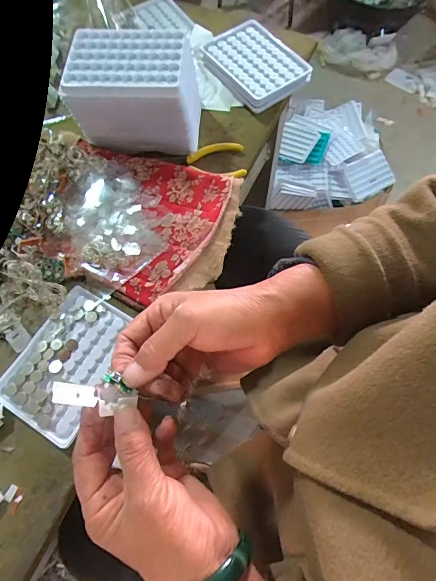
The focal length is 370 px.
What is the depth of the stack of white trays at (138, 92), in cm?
41.8
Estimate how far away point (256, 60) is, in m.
0.47
